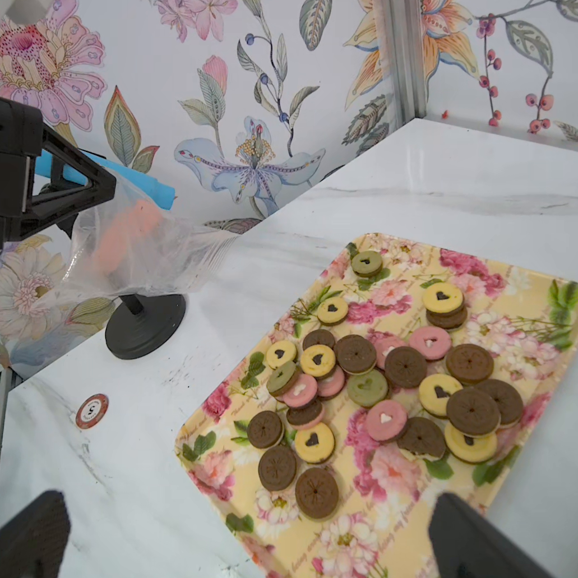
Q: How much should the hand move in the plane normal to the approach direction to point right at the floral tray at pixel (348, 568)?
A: Go 6.1 centimeters right and 15.3 centimeters down.
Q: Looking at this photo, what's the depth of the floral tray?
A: Close to 23.4 centimeters.
